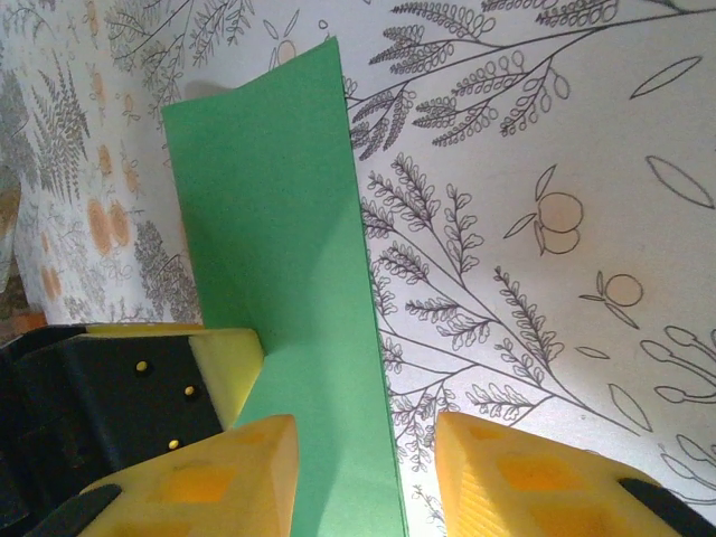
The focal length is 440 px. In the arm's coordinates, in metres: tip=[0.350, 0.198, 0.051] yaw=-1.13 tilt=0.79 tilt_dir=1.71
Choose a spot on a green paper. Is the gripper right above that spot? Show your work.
Green paper: at (262, 157)
Going straight down, the gripper lands at: (462, 372)
Error right in the image ~ -0.082 m
Error up in the image ~ 0.060 m
Image right, in the arm's axes = (cos(yaw), sin(yaw)) = (cos(-1.13), sin(-1.13)) = (0.427, -0.904)
Image up, in the arm's axes = (-sin(yaw), cos(yaw)) = (0.904, 0.427)
Move = error right * image right + error up * image up = -0.082 * (0.427, -0.904) + 0.060 * (0.904, 0.427) = (0.019, 0.100) m
Target = tip + move = (0.350, 0.198) + (0.019, 0.100) = (0.369, 0.298) m
Length of the move = sqrt(0.019**2 + 0.100**2) = 0.102 m
Lined up (within 0.02 m)? 0.102 >= 0.02, so no
